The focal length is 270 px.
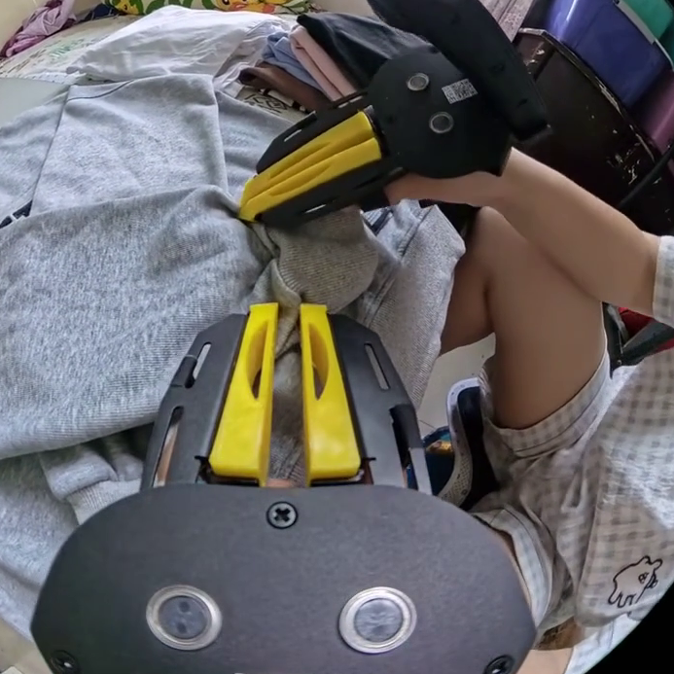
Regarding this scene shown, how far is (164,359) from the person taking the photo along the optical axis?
0.140 m

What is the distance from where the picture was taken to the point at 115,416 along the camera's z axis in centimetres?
11.3

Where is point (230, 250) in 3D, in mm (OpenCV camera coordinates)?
(-78, -64, 185)

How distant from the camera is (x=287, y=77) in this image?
319mm

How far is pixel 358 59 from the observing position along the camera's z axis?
0.869ft

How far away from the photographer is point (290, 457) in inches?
6.90

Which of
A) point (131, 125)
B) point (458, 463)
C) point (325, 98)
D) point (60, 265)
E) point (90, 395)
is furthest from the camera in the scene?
point (458, 463)

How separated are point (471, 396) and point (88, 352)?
714mm

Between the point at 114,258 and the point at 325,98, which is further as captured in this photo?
the point at 325,98

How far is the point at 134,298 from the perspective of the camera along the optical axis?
0.532 ft

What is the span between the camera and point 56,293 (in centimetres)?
14.1

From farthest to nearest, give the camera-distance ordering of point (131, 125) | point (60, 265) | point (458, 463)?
point (458, 463) → point (131, 125) → point (60, 265)

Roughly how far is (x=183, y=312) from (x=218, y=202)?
0.101 meters

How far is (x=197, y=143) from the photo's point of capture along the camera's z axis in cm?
23.3

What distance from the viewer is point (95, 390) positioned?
0.386 ft

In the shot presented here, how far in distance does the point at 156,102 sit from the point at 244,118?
14.1cm

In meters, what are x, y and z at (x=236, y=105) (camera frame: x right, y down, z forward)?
(-0.131, -0.327, 0.278)

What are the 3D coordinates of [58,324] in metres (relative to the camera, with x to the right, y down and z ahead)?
(-0.207, -0.001, 0.136)

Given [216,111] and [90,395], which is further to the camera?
[216,111]

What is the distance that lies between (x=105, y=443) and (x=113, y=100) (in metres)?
0.485

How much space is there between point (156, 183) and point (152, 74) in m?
0.290

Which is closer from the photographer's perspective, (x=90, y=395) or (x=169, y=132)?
(x=90, y=395)

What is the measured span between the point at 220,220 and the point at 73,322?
14.4 cm
